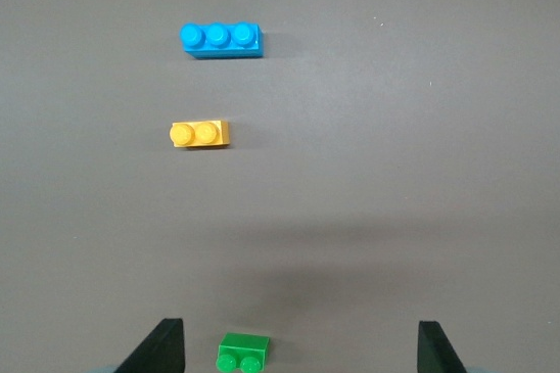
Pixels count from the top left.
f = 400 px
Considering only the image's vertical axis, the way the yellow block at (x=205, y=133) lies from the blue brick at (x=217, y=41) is down.
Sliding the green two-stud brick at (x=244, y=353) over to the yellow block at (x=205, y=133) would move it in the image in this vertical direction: up.
